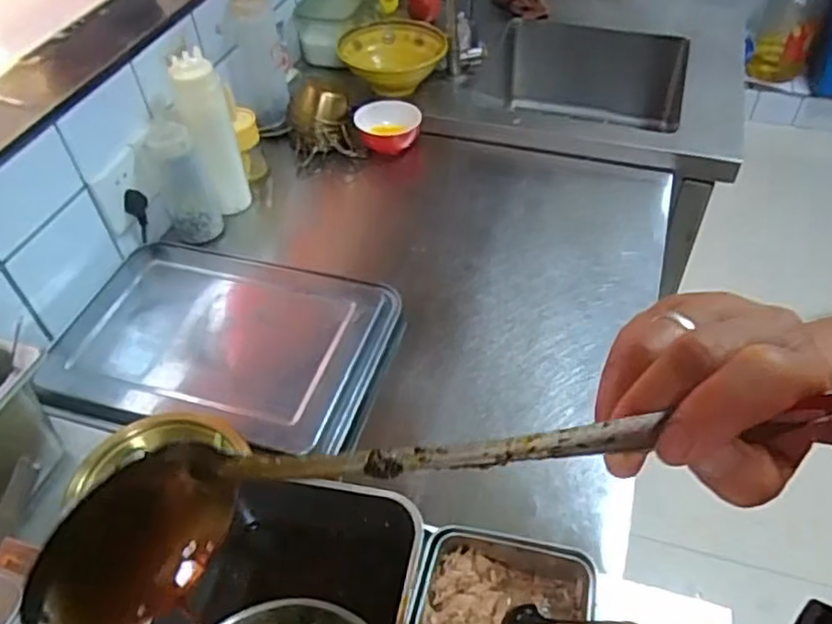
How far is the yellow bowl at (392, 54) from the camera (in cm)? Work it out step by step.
Opposite edges: (337, 52), (447, 52)
Real size ≈ 19.7 cm
Size in pixels = 447 - 337 = 110 px
Focal length ≈ 670 px
Distance = focal length * real size / size in pixels = 670 * 19.7 / 110 = 120.0 cm
